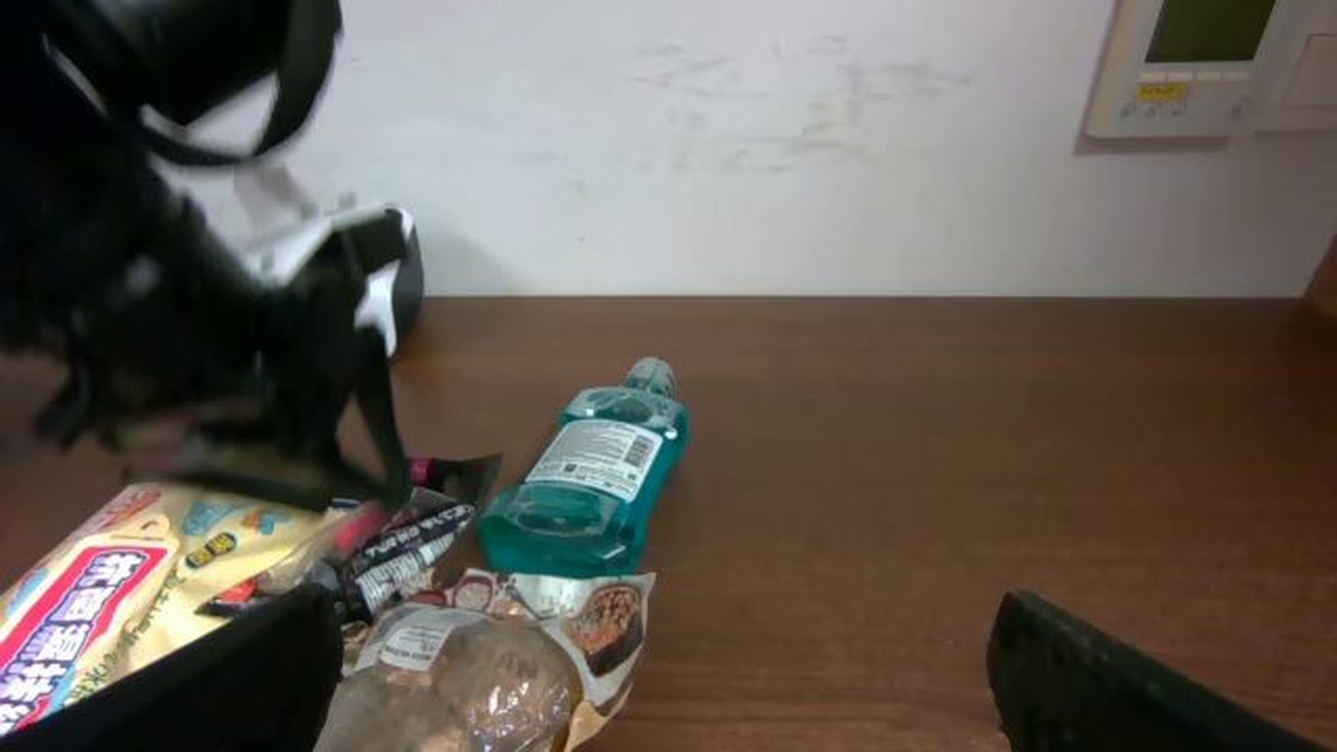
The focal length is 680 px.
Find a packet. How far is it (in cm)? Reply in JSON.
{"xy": [494, 667], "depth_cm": 24.4}
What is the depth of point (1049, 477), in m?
0.395
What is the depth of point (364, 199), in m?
0.598
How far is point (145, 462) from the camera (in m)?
0.226
